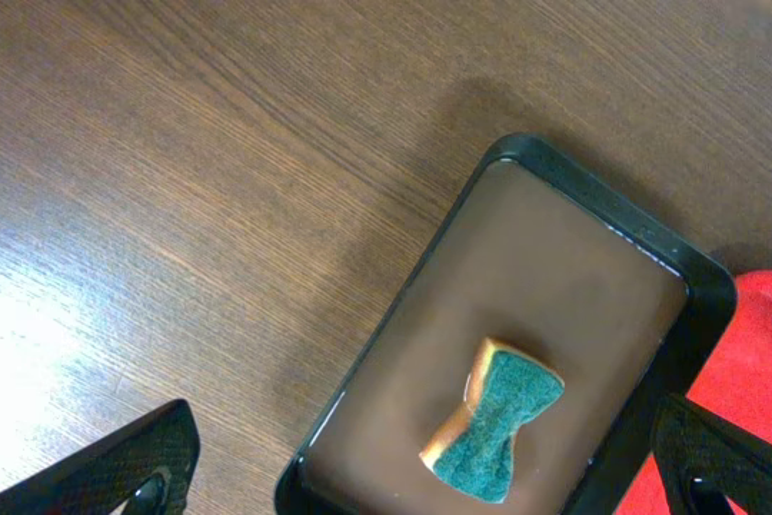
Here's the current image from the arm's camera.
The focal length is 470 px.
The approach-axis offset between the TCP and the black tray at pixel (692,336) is seven inches.
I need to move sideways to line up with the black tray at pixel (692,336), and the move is seven inches right.
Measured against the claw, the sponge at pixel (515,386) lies right.
